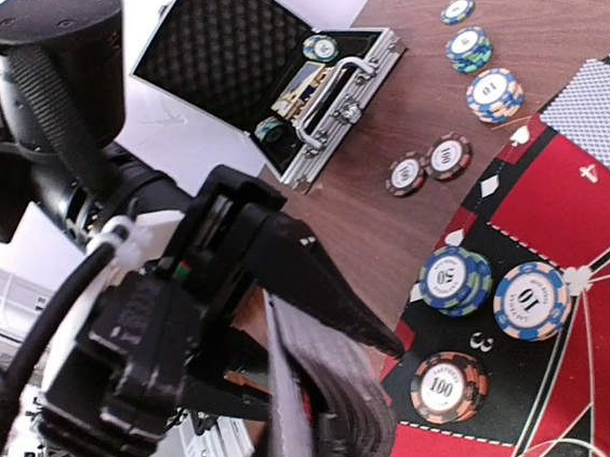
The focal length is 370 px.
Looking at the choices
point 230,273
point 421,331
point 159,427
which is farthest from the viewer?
point 421,331

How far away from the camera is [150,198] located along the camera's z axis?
14.6 cm

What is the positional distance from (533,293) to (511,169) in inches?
3.49

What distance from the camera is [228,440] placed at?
12.99 inches

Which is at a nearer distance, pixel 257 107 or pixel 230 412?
pixel 230 412

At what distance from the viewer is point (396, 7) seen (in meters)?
0.41

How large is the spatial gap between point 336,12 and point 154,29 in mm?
304

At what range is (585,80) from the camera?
0.579ft

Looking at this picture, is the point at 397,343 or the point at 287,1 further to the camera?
the point at 287,1

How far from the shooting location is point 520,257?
183 millimetres

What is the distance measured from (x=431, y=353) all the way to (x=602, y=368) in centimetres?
10.4

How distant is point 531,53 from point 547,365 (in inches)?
8.74

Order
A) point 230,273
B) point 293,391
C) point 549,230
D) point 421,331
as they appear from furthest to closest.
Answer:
point 421,331, point 549,230, point 230,273, point 293,391

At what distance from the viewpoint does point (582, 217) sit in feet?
0.52

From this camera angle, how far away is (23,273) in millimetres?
492

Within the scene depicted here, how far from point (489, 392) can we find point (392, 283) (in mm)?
110

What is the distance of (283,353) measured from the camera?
0.10m

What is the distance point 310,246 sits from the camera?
0.13m

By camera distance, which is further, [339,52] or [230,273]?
[339,52]

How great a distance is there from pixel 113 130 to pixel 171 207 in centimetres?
4.3

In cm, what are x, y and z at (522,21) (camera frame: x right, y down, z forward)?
(18.4, -17.5, 23.8)

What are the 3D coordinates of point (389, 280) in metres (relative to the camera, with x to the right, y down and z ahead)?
(0.062, 0.038, 0.261)

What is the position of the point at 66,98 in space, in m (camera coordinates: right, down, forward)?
(-0.083, -0.046, 0.104)
